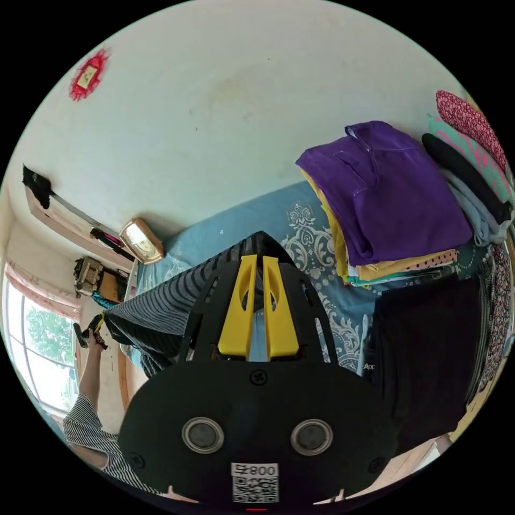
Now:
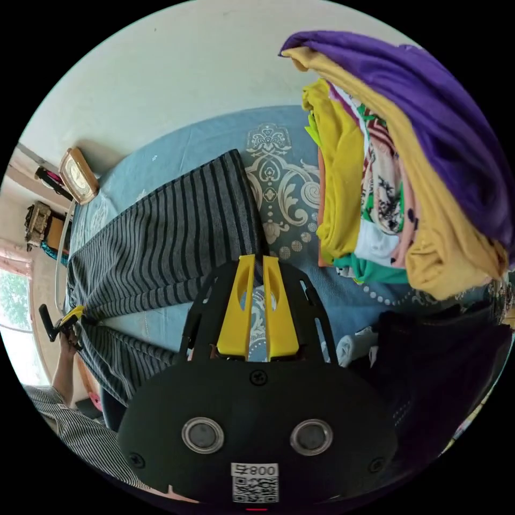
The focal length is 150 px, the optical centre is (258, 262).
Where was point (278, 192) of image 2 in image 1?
[315, 249]
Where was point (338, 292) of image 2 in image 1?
[357, 297]
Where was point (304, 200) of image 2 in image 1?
[330, 251]
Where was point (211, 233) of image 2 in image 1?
hidden
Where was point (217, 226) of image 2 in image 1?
hidden
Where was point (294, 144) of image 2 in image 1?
[316, 215]
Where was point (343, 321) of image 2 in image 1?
[364, 311]
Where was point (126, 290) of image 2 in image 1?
hidden
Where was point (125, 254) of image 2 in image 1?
hidden
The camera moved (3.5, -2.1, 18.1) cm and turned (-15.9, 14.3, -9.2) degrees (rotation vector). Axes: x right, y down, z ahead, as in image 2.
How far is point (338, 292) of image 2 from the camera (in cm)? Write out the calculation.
Match in image 1: (357, 297)
Lens distortion: too large to triangulate
Depth ≈ 17.0 cm
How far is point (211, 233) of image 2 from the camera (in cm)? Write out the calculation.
Match in image 1: hidden, so can't triangulate
Depth ≈ 20.6 cm
